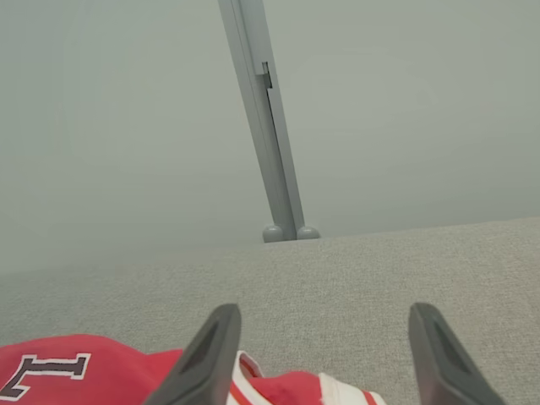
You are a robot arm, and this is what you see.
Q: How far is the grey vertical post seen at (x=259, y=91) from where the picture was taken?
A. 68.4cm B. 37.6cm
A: A.
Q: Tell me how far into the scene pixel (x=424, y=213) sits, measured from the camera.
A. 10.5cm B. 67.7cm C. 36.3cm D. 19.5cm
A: B.
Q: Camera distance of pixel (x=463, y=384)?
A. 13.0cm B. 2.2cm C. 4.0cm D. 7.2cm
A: D.
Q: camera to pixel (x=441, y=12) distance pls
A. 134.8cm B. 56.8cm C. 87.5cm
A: B.
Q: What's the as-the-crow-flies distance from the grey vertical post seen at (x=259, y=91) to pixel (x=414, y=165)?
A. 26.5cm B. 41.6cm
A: A.
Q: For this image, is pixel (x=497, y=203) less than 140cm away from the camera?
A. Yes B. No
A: A.
